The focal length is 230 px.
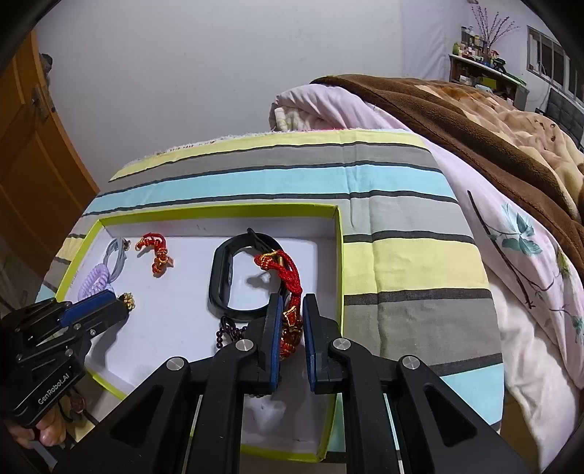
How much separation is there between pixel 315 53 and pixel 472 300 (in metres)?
1.378

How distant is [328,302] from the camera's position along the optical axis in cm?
14.1

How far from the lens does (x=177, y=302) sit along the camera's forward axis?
6.11 inches

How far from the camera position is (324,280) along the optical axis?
0.151m

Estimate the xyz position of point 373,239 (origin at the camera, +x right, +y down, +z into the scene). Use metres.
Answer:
(0.064, -0.004, 0.165)

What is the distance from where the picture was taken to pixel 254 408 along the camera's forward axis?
10.5 cm

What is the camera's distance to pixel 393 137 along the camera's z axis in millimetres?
261

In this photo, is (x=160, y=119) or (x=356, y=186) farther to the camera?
(x=160, y=119)

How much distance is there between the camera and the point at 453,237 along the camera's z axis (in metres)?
0.153

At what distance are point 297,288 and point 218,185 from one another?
173 mm

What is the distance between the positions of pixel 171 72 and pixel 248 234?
1172mm

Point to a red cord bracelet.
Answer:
[288,281]

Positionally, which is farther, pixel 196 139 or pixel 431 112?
pixel 196 139

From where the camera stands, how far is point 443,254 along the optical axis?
0.473 feet

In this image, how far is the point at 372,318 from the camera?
5.11 inches

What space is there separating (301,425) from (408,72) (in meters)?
1.960

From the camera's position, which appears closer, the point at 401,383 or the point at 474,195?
the point at 401,383

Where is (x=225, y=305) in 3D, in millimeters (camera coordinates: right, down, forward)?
(-41, 38, 133)

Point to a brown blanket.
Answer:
(475,117)

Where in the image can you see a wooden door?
[33,146]
